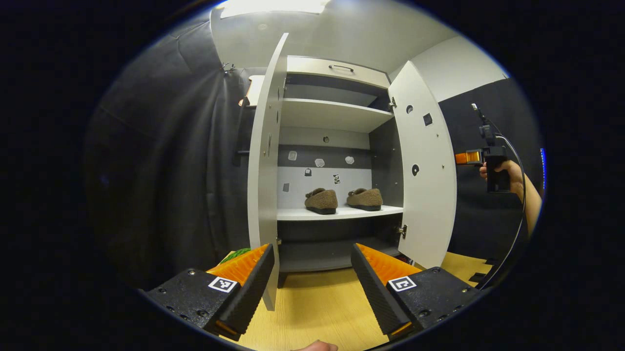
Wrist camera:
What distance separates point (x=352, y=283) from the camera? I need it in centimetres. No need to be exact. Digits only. 45
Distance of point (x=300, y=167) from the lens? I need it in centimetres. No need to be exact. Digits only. 73
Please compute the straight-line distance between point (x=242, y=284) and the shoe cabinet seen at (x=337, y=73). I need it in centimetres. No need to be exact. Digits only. 75
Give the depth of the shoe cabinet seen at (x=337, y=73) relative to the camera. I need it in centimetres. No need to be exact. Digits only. 51
